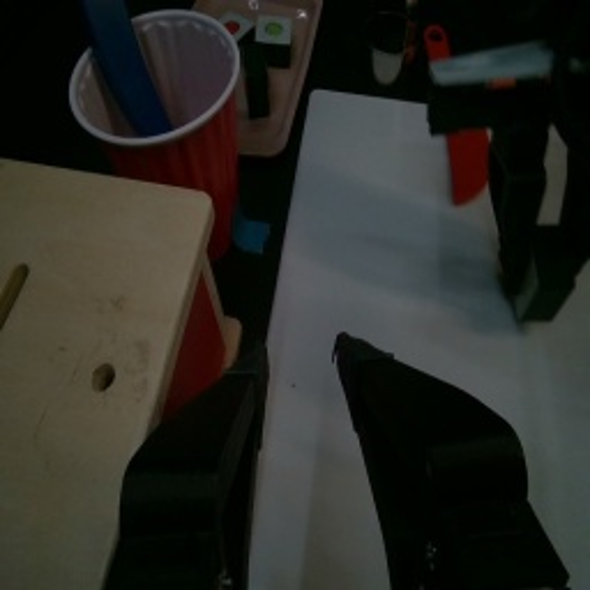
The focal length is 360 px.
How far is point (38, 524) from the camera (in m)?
0.112
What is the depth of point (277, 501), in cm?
20.4
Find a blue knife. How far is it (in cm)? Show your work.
Position in the image: (111, 47)
Endpoints: (103, 74), (142, 59)
Size in pixels = √((142 - 103)² + (74 - 59)²) = 42 px
True size ≈ 2.4 cm
Distance = focal length · true size / size in pixels = 360 · 2.4 / 42 = 20.6 cm
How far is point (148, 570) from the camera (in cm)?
6.6
